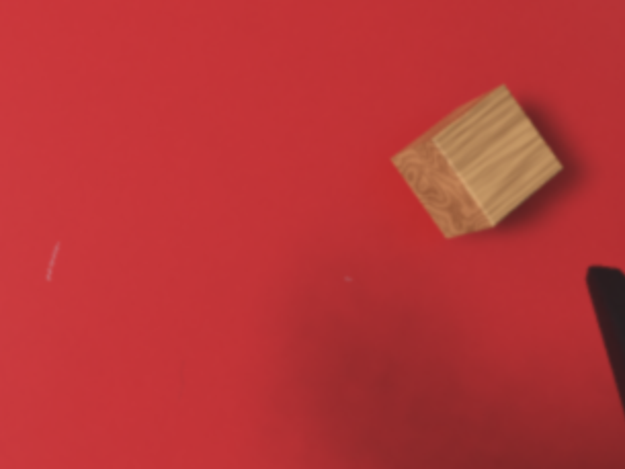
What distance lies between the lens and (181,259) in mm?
298

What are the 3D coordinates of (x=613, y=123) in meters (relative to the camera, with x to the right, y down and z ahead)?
(0.114, -0.042, 0.357)

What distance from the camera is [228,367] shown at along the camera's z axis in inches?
11.76

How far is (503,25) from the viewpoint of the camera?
1.138ft

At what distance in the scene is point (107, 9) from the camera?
0.299 m

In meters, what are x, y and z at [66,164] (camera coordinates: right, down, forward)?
(-0.076, -0.022, 0.289)

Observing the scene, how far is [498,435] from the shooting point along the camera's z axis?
326 millimetres

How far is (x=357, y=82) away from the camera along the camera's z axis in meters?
0.325

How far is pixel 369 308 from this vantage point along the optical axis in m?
0.316

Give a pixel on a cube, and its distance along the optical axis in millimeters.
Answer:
(478, 164), 298 millimeters

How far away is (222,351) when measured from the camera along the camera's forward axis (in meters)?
0.299
